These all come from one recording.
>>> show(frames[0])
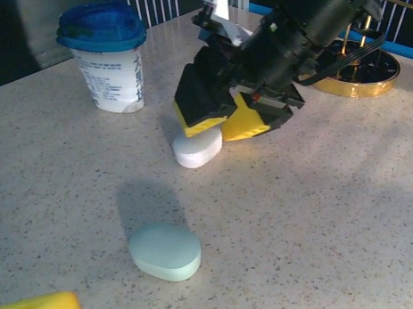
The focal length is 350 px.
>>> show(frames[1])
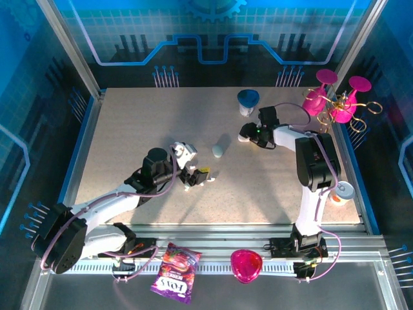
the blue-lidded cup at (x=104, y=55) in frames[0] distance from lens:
38.1 centimetres
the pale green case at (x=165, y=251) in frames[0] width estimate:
5.9 centimetres
